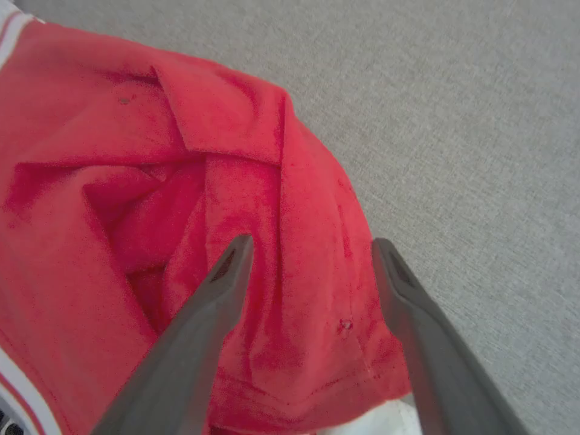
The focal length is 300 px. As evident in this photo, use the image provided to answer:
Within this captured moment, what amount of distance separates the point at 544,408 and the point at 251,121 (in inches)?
7.49

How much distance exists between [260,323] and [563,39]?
250mm

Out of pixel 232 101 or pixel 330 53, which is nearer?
pixel 232 101

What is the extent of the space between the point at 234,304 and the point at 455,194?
0.129 metres

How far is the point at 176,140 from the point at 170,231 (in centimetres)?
3.7

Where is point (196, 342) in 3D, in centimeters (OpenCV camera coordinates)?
(-2.1, 2.9, 6.9)

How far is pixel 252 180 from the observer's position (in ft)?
0.381

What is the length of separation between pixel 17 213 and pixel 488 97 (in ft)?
0.784

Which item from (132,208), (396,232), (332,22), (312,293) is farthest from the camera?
(332,22)

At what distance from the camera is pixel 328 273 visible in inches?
4.41

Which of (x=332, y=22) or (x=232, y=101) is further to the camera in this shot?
(x=332, y=22)

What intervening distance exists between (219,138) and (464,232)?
12.8 cm

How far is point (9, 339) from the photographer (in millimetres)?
125

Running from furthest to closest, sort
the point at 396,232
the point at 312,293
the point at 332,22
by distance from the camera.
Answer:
the point at 332,22 > the point at 396,232 > the point at 312,293

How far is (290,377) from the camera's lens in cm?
11.1

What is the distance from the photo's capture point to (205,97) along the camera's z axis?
11.8 cm

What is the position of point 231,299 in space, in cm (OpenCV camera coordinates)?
(-1.6, 2.3, 8.3)

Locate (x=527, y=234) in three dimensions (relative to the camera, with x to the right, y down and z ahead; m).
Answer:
(0.124, 0.009, 0.149)

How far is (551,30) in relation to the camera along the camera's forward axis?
0.583 ft

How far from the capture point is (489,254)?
148 mm

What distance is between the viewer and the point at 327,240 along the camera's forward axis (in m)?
0.112

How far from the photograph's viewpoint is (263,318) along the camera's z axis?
0.113 metres

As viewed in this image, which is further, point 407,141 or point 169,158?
point 407,141
